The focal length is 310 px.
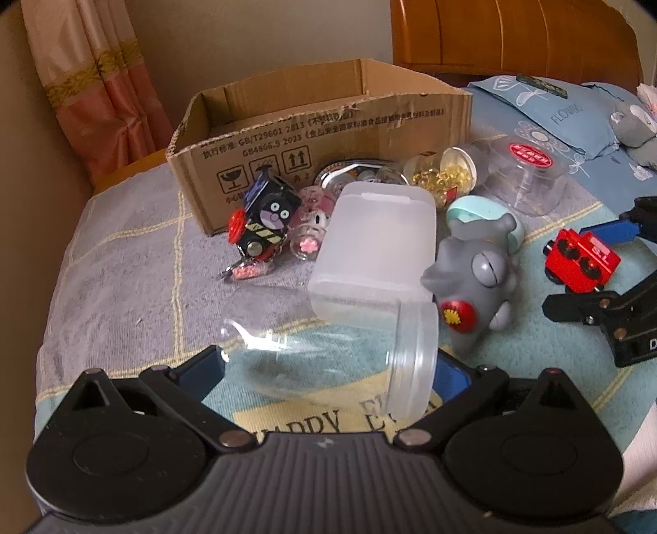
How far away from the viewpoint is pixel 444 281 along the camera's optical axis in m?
0.128

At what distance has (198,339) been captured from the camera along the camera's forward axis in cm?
17.4

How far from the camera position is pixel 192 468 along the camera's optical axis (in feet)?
0.155

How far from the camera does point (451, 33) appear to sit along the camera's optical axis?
61.6 centimetres

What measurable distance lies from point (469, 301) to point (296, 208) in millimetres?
116

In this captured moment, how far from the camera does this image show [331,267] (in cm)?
15.0

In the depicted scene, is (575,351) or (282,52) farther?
(282,52)

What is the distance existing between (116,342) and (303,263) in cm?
14.6

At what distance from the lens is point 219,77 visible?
0.741 meters

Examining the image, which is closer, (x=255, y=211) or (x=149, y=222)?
(x=255, y=211)

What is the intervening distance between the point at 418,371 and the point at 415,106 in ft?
0.648

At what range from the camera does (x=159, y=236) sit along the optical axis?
0.243 metres

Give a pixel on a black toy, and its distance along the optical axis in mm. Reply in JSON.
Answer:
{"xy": [267, 214], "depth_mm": 180}

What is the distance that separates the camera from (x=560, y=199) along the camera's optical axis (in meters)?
0.218

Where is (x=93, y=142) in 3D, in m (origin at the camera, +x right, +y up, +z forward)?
(-0.523, 0.300, 0.490)

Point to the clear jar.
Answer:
(328,349)

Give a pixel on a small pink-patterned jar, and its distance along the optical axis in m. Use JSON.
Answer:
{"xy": [311, 222], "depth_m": 0.198}

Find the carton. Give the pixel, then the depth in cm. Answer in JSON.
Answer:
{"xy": [328, 139], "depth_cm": 20.7}

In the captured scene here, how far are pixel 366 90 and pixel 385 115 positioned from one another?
262 mm

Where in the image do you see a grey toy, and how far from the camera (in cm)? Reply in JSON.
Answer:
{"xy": [472, 279], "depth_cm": 12.4}

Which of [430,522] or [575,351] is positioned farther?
[575,351]

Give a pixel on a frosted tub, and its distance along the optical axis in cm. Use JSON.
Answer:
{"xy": [373, 242], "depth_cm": 15.7}

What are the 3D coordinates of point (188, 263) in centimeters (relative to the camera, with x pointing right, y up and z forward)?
(-10.5, 1.0, 21.9)
